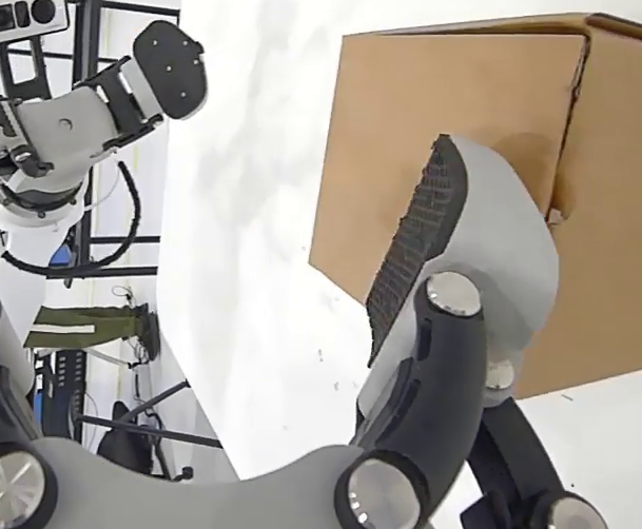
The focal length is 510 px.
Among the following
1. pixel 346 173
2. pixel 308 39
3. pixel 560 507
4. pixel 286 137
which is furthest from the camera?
pixel 286 137

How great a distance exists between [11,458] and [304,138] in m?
0.309

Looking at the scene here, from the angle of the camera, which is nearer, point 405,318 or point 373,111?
point 405,318

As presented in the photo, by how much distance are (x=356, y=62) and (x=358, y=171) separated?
3.3 centimetres

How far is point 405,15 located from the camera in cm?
25.3

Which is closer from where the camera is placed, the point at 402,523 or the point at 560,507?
the point at 402,523

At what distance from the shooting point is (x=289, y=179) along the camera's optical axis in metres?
0.372

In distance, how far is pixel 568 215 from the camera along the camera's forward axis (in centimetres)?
11.7

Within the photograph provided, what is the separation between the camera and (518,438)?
3.60 inches

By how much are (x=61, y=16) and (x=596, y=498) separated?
0.359m

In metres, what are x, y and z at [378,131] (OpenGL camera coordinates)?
(0.015, 0.036, -0.145)

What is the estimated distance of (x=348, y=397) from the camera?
32.5 centimetres

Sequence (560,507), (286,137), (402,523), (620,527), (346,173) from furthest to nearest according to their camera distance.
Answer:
(286,137) → (620,527) → (346,173) → (560,507) → (402,523)

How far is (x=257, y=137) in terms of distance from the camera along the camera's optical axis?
0.415 metres

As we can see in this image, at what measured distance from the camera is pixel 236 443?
0.469 metres

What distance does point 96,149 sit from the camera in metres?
0.279

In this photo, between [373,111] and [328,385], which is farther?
[328,385]

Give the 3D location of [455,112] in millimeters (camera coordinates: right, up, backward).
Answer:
(30, 34, -120)

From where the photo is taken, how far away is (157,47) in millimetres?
270

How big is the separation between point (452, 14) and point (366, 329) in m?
0.172

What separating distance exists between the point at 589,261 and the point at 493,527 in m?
0.065

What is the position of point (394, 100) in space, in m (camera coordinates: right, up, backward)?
(0.019, 0.043, -0.138)

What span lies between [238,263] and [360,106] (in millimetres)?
323
